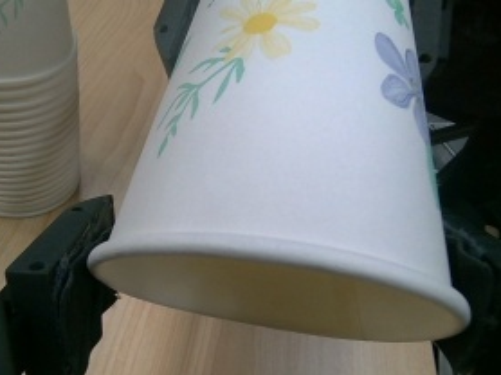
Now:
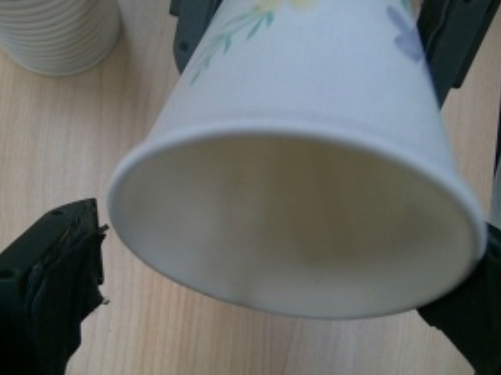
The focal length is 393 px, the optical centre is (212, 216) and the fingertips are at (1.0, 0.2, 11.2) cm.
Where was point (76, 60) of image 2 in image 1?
[24, 201]
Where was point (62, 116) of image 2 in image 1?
out of view
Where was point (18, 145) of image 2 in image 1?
out of view
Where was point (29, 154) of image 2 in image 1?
out of view
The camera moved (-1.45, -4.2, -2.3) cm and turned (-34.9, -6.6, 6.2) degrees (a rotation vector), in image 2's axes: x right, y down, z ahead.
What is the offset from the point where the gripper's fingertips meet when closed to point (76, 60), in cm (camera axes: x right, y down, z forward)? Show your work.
Same point in image 1: (24, 201)
Lens distortion: small
Without the rotation = (24, 201) rotated by (34.9, 6.6, -6.2) degrees = (28, -47)
Shift in y = -47 − 60 = -107 px
Pixels from centre = -47 − 216 = -263 px
Depth = (focal length × move down − pixels from centre × move ahead) / shift = (393 × (-4.2) − (-263) × (-2.3)) / (-107) = (-1650.6 − 604.9) / (-107) = -2255.5 / (-107) = 21.1 cm
Right of the camera = (x − centre x) × depth / focal length = (76 − 212) × 21.1 / 393 = -7.3 cm
Down from the camera = (y − centre y) × depth / focal length = (60 − 216) × 21.1 / 393 = -8.4 cm
Offset = (right, down, depth) − fingertips = (-7.3, -8.4, 21.1) − (1.0, 0.2, 11.2) = (-8.3, -8.6, 9.9) cm
Between the fingers? no
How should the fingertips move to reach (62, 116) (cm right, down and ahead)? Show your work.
Same point in image 1: out of view, so can't triangulate
Estimated depth ≈ 22.6 cm
Right of the camera = (x − centre x) × depth / focal length = (62 − 212) × 22.6 / 393 = -8.6 cm
Down from the camera = (y − centre y) × depth / focal length = (116 − 216) × 22.6 / 393 = -5.8 cm
Offset = (right, down, depth) − fingertips = (-8.6, -5.8, 22.6) − (1.0, 0.2, 11.2) = (-9.6, -6.0, 11.4) cm
Between the fingers? no
